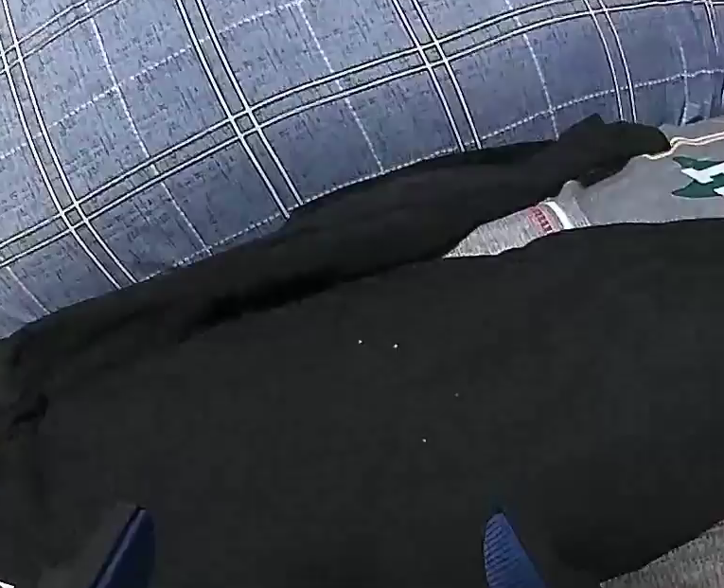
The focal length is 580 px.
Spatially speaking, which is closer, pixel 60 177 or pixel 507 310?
pixel 507 310

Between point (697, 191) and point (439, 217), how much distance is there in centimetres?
16.2

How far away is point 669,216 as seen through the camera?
0.956 feet

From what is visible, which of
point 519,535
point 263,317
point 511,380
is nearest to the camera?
point 519,535

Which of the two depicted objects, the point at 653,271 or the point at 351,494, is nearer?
the point at 351,494

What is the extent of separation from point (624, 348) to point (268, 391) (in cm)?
15.7

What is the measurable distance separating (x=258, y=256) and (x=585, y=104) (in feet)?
1.045

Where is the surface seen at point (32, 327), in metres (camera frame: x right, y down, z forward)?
(-0.216, 0.018, 0.339)

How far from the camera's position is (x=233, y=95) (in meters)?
0.427

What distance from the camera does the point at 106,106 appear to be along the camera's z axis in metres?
0.416

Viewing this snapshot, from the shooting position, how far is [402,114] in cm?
44.7

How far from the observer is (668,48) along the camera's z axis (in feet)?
1.479

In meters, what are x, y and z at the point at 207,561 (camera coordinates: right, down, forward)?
(-0.055, 0.097, 0.190)

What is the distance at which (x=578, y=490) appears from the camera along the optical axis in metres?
0.178

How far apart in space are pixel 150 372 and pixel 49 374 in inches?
3.27

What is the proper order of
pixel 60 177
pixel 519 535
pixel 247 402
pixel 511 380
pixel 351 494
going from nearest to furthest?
1. pixel 519 535
2. pixel 351 494
3. pixel 511 380
4. pixel 247 402
5. pixel 60 177

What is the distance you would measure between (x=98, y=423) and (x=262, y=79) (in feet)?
0.940

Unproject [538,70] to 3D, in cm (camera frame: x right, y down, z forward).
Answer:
(14.8, -18.8, 44.5)

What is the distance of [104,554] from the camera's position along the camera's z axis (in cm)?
8.7

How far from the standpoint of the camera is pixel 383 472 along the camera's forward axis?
8.09 inches

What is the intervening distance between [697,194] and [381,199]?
19.7 centimetres

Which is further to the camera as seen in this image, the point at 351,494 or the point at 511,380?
the point at 511,380

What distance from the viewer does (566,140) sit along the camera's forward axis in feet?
1.402
